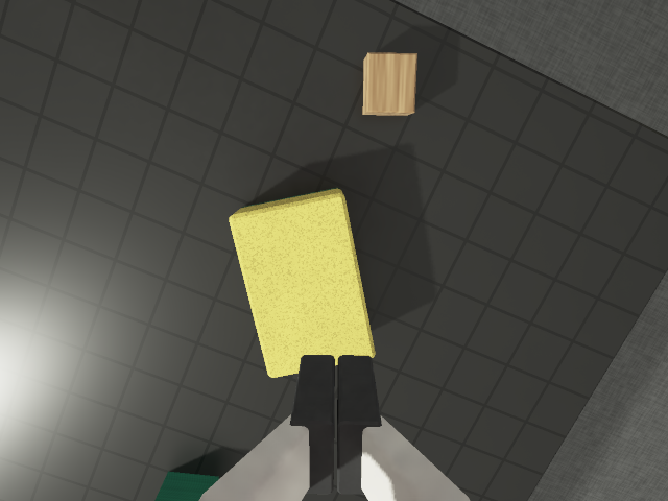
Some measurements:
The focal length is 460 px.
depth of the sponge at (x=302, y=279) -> 254 mm
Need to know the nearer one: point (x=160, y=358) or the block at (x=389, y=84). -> the block at (x=389, y=84)
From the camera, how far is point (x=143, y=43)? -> 259 mm
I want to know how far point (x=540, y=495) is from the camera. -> 1231 mm
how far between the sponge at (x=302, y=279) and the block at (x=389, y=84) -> 115 mm
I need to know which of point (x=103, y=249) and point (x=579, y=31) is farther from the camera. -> point (x=579, y=31)
